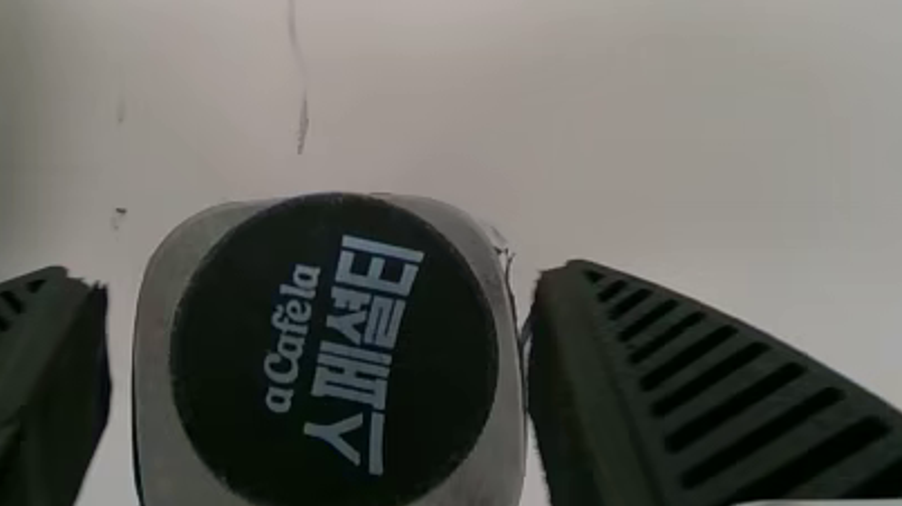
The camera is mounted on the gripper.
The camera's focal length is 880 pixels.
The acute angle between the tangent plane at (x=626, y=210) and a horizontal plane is 0°.
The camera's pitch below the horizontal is 75°.
